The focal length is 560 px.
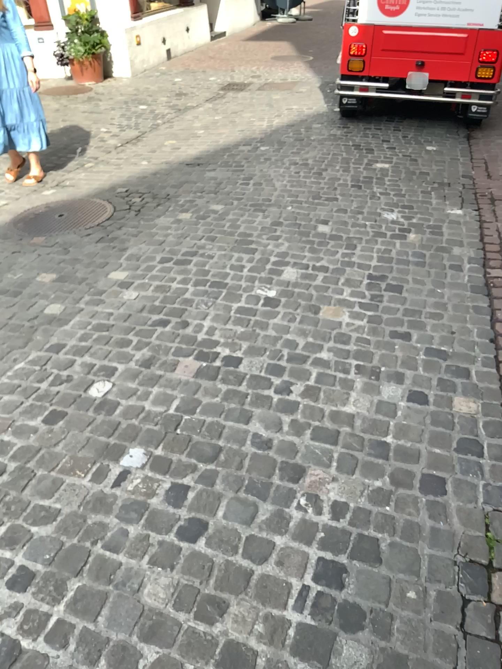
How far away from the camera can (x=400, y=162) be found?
4.82m

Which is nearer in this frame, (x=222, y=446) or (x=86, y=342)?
(x=222, y=446)

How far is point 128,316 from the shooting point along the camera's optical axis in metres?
2.79

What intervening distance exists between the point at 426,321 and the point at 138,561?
176cm

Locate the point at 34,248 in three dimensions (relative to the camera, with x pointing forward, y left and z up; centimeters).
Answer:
(360, 138, 51)

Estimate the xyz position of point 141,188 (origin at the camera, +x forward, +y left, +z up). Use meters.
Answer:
(4.44, 0.86, 1.10)

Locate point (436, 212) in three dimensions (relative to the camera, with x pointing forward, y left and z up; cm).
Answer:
(390, -130, 80)

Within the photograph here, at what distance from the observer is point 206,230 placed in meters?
3.64

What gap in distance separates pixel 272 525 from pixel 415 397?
85 centimetres

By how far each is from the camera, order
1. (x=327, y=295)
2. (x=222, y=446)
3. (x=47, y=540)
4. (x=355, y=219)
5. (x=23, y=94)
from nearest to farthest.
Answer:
(x=47, y=540) < (x=222, y=446) < (x=327, y=295) < (x=355, y=219) < (x=23, y=94)

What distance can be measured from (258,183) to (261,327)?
203 centimetres

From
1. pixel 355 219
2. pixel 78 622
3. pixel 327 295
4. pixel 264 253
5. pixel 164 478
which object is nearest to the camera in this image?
pixel 78 622

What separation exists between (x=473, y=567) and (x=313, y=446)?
0.64 meters

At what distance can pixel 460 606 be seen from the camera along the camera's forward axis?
1526 mm

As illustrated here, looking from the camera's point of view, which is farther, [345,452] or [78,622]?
[345,452]

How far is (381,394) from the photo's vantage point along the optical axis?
2.27m

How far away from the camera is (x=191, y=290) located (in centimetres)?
299

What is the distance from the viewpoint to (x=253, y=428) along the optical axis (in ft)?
6.91

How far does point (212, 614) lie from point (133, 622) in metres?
0.21

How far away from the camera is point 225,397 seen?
2.26 metres

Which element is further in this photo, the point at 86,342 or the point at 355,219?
the point at 355,219

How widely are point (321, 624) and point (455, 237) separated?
2697 millimetres

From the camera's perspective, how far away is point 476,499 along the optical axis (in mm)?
1813
